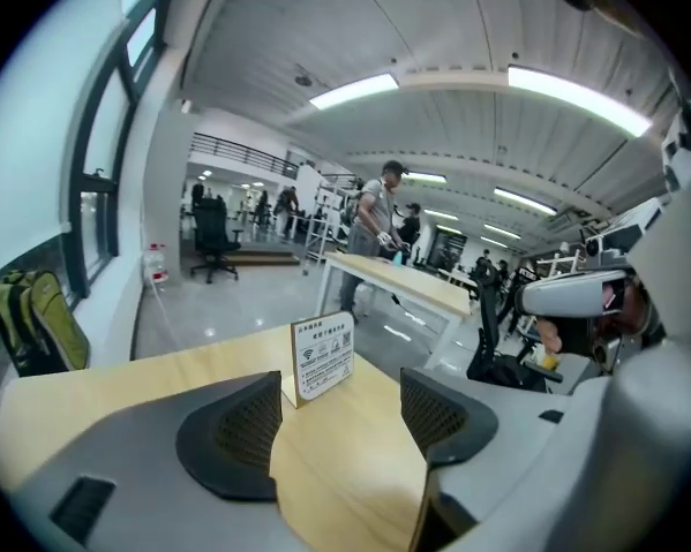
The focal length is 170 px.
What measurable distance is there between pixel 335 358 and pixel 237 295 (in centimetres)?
191.8

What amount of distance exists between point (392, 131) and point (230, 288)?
3.53 meters

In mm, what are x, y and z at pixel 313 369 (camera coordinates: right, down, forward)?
(-43, 125, 213)

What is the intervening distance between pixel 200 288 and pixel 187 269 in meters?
0.66

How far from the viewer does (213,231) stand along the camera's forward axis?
2036 millimetres

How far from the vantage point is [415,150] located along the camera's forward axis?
9.643ft

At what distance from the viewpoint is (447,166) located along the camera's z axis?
2842 mm

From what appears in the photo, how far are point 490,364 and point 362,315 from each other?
1510mm

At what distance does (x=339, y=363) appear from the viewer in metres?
0.25

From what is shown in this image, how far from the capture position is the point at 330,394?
22.9 cm

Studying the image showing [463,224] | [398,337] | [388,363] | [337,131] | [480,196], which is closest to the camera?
[388,363]

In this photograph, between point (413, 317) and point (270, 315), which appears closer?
point (270, 315)

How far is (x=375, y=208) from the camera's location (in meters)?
1.64

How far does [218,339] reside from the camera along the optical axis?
1.09m

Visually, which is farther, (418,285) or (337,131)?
(337,131)

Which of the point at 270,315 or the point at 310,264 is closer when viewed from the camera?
the point at 270,315

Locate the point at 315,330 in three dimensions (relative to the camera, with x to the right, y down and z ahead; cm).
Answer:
(-3.8, 6.9, 21.5)

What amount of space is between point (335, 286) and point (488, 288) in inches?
88.23

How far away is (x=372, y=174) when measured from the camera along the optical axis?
183.60 inches

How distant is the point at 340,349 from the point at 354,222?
166.4 cm

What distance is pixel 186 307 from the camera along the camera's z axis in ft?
4.12

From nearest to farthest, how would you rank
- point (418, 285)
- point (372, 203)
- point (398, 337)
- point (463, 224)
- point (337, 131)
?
point (418, 285) < point (372, 203) < point (398, 337) < point (337, 131) < point (463, 224)

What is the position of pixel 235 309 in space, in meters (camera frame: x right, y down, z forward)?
(-1.061, 0.314, 1.503)
